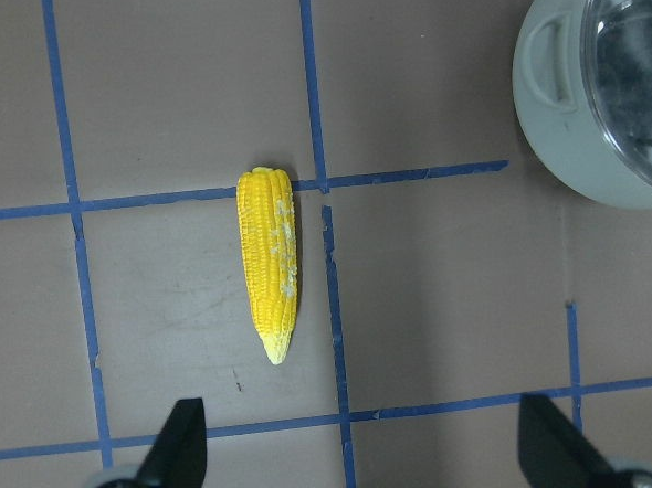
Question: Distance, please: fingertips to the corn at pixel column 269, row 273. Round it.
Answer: 31 cm

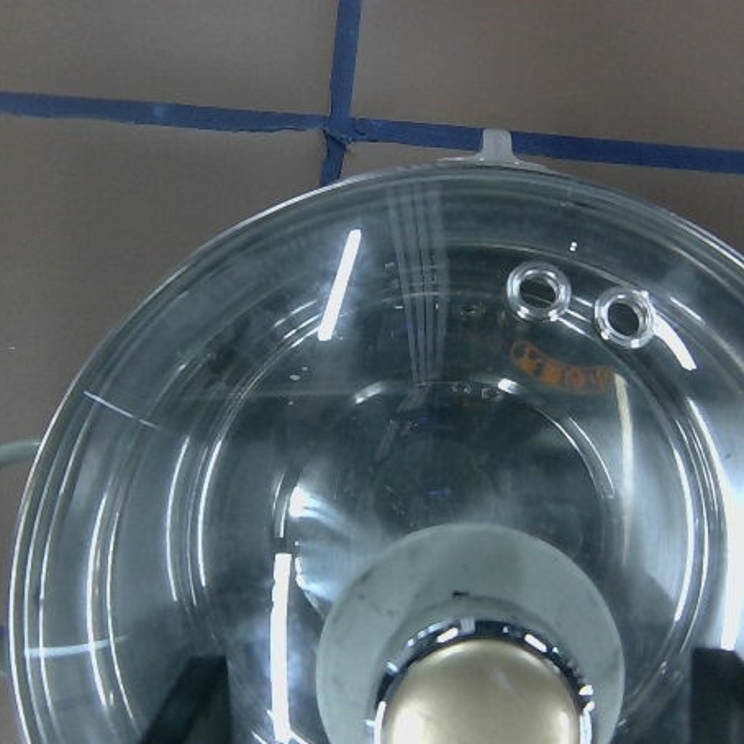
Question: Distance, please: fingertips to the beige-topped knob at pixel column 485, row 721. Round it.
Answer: 2 cm

